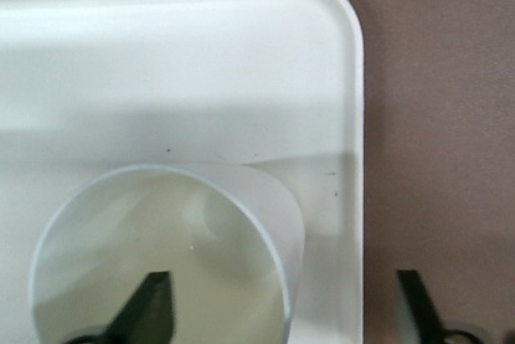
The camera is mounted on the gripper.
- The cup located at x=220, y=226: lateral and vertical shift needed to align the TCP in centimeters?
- 3.0 centimeters to the left and 0.3 centimeters up
